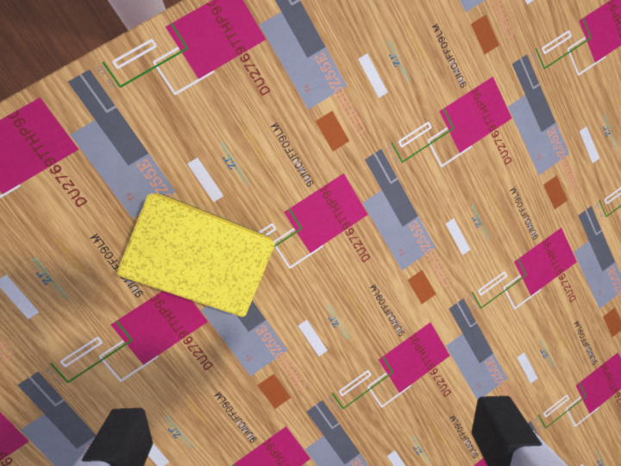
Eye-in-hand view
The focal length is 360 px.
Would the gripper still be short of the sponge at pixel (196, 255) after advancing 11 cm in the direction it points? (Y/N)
Y
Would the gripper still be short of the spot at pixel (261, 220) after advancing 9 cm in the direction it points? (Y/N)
Y
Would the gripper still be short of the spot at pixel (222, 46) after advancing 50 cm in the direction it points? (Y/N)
N
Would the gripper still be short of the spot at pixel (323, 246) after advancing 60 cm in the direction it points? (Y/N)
N
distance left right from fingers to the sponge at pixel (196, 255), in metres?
0.087 m left to line up with the sponge at pixel (196, 255).
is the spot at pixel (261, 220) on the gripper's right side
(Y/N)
N
